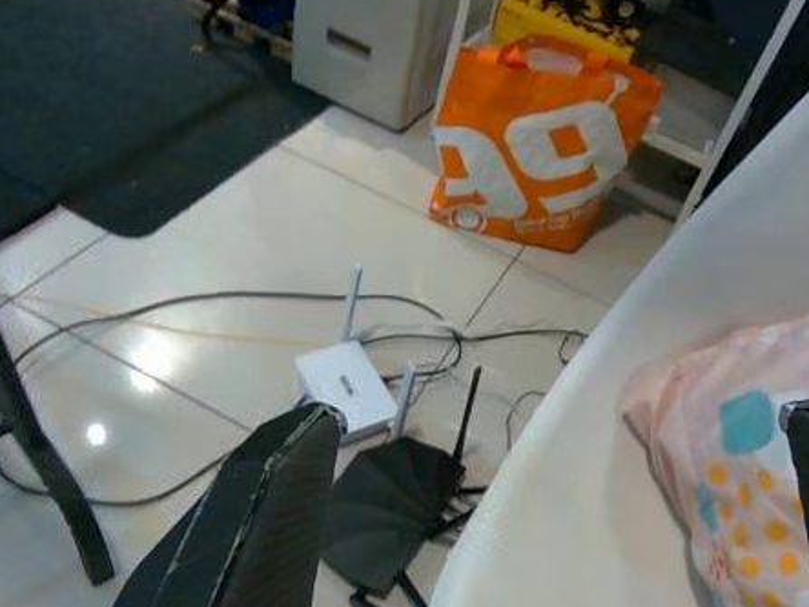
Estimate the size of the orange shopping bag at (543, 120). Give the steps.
Physical size ~ 34.8 cm
Edge pixels: (506, 237), (569, 43)
Size in the image = sqrt((569 - 506)**2 + (237 - 43)**2) = 204 px
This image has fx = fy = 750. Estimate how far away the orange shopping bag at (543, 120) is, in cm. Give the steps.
Distance from the camera = focal length * physical size / size in the image = 750 * 34.8 / 204 = 127.9 cm
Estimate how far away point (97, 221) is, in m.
1.178
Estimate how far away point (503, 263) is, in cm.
133.6
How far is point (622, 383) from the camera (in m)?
0.630
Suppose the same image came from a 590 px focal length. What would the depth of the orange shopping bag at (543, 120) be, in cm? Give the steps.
Distance from the camera = focal length * physical size / size in the image = 590 * 34.8 / 204 = 100.6 cm
